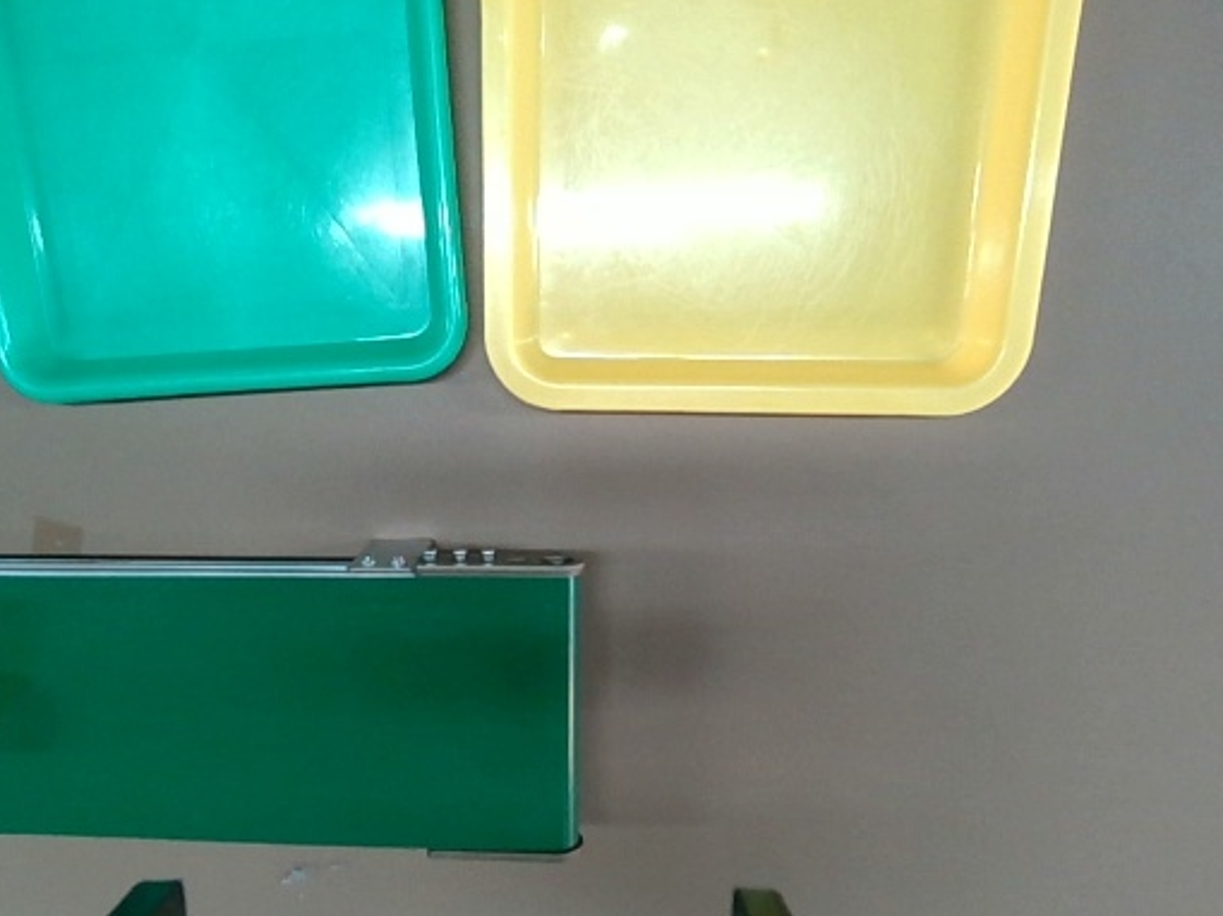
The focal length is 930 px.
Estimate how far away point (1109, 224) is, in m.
0.45
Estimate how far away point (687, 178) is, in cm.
45.9
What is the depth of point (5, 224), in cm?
47.8
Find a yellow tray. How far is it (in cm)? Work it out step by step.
Pixel: (778, 200)
Opposite edges: (485, 206), (1051, 206)
Size in the image = 1051 - 485 = 566 px
Real size ~ 26.5 cm
Depth = focal length * real size / size in the image = 930 * 26.5 / 566 = 43.5 cm
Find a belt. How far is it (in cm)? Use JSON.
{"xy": [233, 706], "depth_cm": 47.8}
